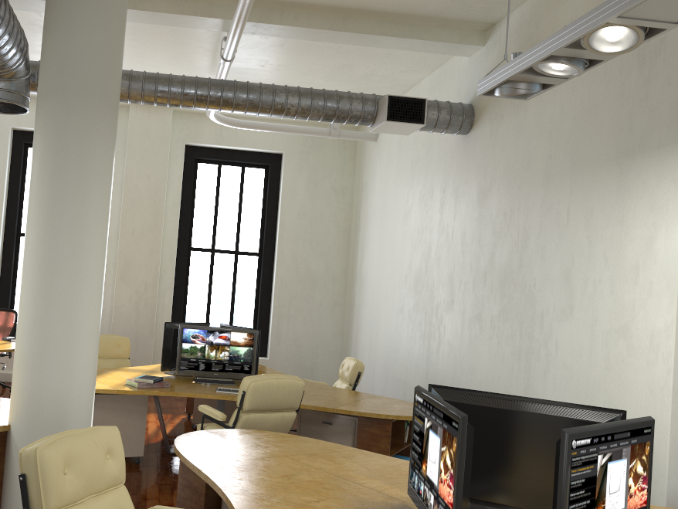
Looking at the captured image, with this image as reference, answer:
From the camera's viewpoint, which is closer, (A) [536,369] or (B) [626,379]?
(B) [626,379]

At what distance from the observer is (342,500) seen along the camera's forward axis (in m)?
3.20

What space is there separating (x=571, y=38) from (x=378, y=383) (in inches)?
260

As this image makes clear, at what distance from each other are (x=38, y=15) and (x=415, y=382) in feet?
19.2

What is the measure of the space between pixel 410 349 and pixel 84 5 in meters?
5.69

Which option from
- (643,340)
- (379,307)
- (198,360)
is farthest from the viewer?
(379,307)

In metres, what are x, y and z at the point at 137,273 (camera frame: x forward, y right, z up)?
(10.10, -3.04, -0.29)

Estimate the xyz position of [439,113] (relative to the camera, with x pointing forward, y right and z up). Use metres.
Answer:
(7.25, 0.97, 1.41)

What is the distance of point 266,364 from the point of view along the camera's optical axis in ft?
35.5

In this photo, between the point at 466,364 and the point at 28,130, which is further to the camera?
the point at 28,130

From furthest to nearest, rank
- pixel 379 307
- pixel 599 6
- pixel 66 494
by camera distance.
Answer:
pixel 379 307
pixel 599 6
pixel 66 494

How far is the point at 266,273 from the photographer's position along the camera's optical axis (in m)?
11.1

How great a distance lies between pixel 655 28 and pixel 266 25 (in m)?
4.23

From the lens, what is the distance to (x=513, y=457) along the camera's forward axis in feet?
10.6

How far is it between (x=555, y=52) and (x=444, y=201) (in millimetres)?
4420

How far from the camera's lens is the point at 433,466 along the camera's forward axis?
285 centimetres

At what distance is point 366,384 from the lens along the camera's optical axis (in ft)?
32.3

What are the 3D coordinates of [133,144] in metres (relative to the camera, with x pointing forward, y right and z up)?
(10.17, -3.12, 1.71)

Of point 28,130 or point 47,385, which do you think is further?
point 28,130

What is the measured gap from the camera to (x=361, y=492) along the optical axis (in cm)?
339

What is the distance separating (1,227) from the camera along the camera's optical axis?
32.2 ft

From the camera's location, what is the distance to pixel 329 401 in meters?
6.30

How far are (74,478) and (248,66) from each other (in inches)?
262
